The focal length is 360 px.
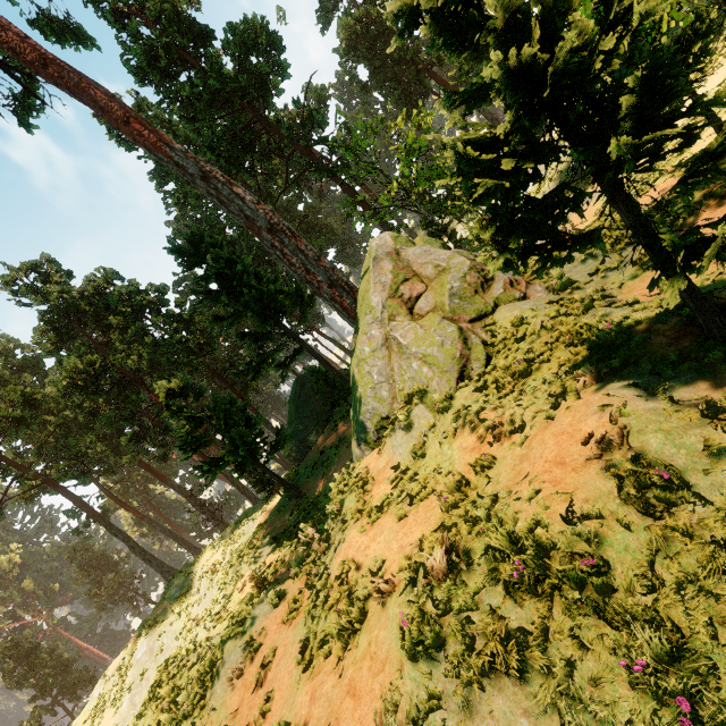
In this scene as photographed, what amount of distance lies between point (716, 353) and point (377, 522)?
625 cm

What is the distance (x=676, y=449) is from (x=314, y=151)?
51.5m

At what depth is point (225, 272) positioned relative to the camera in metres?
20.0

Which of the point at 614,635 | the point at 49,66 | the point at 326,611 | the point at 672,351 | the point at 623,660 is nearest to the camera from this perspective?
the point at 623,660

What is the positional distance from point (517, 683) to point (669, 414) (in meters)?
3.12

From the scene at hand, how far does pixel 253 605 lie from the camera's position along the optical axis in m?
10.7

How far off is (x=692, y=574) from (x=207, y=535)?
77.9 metres

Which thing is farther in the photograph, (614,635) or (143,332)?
(143,332)

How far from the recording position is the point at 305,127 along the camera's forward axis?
22328 millimetres

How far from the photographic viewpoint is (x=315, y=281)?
1669 centimetres

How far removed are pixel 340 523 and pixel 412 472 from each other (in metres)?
2.65

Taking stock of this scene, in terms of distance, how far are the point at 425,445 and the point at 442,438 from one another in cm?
59

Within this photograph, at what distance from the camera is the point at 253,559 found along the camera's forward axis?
15039 mm

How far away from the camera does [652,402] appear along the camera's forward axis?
4.27m

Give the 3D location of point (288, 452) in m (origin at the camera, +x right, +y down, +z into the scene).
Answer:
(-4.46, 5.34, 21.77)

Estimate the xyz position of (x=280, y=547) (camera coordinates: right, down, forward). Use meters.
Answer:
(-3.43, 7.69, 15.14)

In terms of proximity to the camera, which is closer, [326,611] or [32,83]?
[326,611]

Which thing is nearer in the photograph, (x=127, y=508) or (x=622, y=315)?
(x=622, y=315)

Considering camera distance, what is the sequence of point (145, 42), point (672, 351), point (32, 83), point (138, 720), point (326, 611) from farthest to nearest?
point (145, 42) → point (32, 83) → point (138, 720) → point (326, 611) → point (672, 351)

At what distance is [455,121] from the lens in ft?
13.7

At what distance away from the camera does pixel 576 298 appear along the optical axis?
295 inches

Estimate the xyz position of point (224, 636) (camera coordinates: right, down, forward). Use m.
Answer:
(-3.88, 7.64, 10.12)

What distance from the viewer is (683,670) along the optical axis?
2.71m
